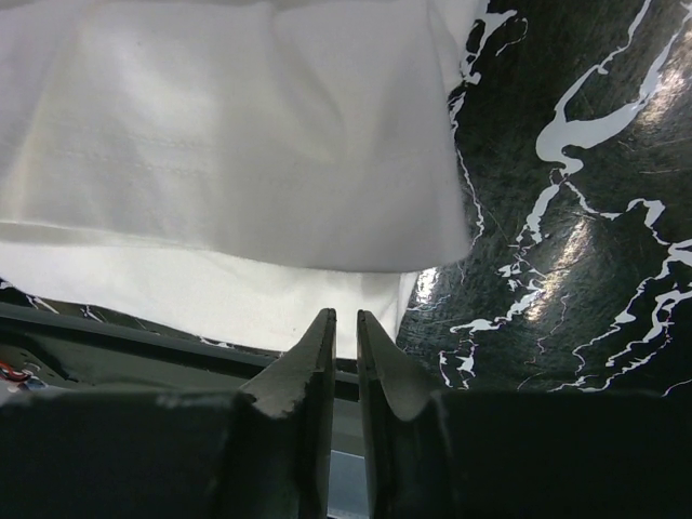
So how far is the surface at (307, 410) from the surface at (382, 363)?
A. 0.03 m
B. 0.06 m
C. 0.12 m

A

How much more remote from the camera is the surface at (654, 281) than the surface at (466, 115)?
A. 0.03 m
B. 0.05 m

A

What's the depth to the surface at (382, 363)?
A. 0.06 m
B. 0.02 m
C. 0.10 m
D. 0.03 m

C

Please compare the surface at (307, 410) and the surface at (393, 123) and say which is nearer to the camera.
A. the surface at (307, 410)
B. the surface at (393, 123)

A

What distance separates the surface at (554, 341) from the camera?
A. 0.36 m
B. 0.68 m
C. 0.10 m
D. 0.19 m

D

